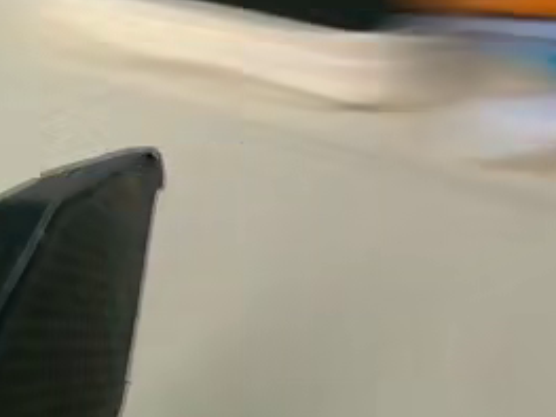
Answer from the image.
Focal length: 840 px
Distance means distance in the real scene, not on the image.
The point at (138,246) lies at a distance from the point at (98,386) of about 1.8cm.
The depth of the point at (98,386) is 8.3cm.
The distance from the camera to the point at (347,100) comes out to 42.8cm.
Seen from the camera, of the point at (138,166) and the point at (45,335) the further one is the point at (138,166).
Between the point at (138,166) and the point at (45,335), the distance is 3.0cm.
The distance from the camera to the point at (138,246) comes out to 9.6cm.
